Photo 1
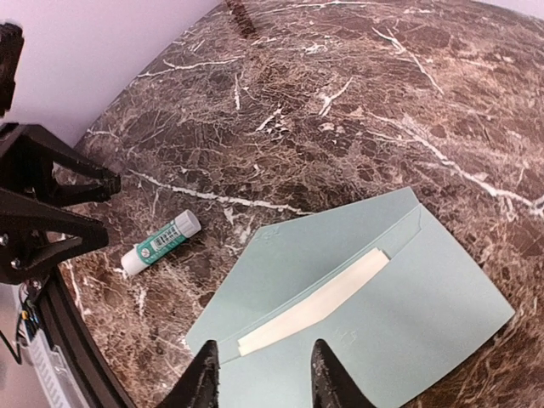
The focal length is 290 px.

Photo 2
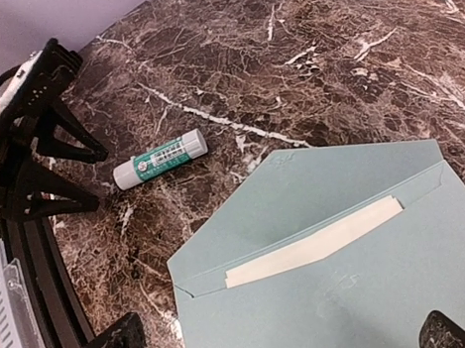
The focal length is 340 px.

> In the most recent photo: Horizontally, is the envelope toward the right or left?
right
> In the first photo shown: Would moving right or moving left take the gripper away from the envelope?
left
